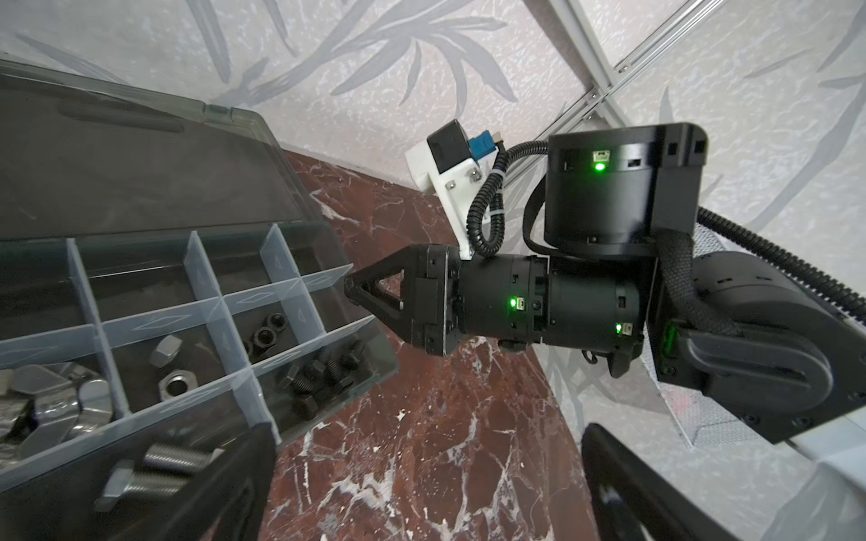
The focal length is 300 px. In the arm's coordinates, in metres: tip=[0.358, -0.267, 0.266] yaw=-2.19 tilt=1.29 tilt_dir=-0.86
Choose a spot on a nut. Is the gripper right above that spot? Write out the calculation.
Nut: at (178, 382)
Spot straight below the gripper: (219, 519)
Gap right in the image ~ -0.067 m
Gap up in the image ~ 0.081 m
Image right, in the arm's axes = (cos(yaw), sin(yaw)) = (cos(-2.19), sin(-2.19)) = (-0.580, -0.814)
Image up, in the arm's axes = (-sin(yaw), cos(yaw)) = (0.814, -0.580)
Move = gap right * image right + gap up * image up = -0.067 * (-0.580, -0.814) + 0.081 * (0.814, -0.580) = (0.105, 0.008) m
Goal = tip + move = (0.358, -0.267) + (0.105, 0.008) = (0.463, -0.259) m
Length of the move = sqrt(0.105**2 + 0.008**2) = 0.105 m
Lined up (within 0.02 m)? 0.105 >= 0.02, so no
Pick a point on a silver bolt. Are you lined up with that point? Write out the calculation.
Silver bolt: at (163, 457)
Spot straight below the gripper: (219, 519)
Gap right in the image ~ -0.053 m
Gap up in the image ~ 0.030 m
Image right, in the arm's axes = (cos(yaw), sin(yaw)) = (cos(-2.19), sin(-2.19)) = (-0.580, -0.814)
Image up, in the arm's axes = (-sin(yaw), cos(yaw)) = (0.814, -0.580)
Move = gap right * image right + gap up * image up = -0.053 * (-0.580, -0.814) + 0.030 * (0.814, -0.580) = (0.055, 0.026) m
Goal = tip + move = (0.358, -0.267) + (0.055, 0.026) = (0.413, -0.241) m
Length of the move = sqrt(0.055**2 + 0.026**2) = 0.061 m
Lined up (within 0.02 m)? 0.061 >= 0.02, so no
